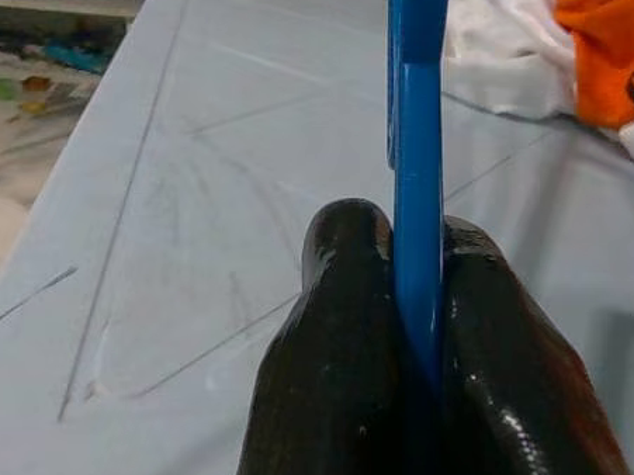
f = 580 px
- pixel <159, 63> depth (inches): 13.2
- camera depth of pixel <585, 287> (inches): 7.9
- depth order pixel <406, 163> vs pixel <40, 377> - farther: pixel <40, 377>
- depth reading for pixel <539, 312> (inches): 2.7
- distance from pixel <406, 163> to pixel <585, 287> (inches): 6.0
- measured depth of pixel <145, 447> (inches): 5.3
- range to pixel <138, 181> (inches): 8.9
